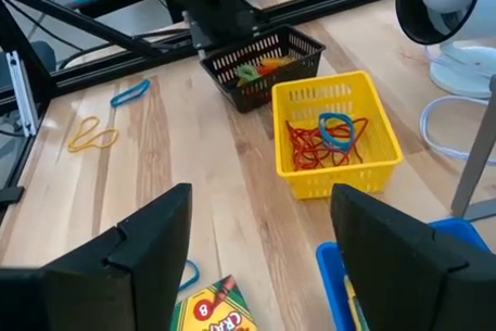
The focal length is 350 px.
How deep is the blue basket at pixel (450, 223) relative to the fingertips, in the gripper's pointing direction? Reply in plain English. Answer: Roughly 12.5 centimeters ahead of the tips.
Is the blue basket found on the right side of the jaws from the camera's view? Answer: yes
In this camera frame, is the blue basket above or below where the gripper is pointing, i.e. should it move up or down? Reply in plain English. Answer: Down, as the camera sees it.
